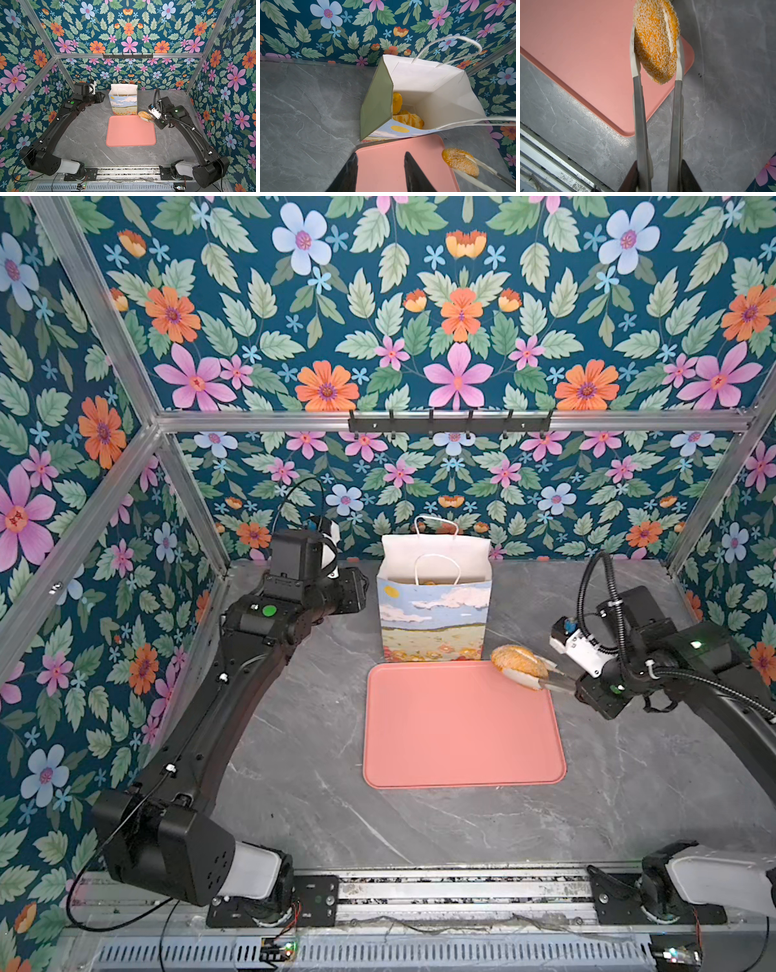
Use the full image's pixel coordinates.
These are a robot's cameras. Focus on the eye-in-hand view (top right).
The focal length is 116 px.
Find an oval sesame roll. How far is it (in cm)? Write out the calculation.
Position in the image: (655, 41)
Edges: (634, 42), (676, 42)
Span in the image = 676 - 634 = 42 px
Physical span ~ 4.5 cm
Distance from the camera = focal length * physical span / span in the image = 116 * 4.5 / 42 = 12.4 cm
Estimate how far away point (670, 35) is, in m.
0.115
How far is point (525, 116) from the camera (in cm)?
27.1
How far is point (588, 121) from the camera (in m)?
0.287
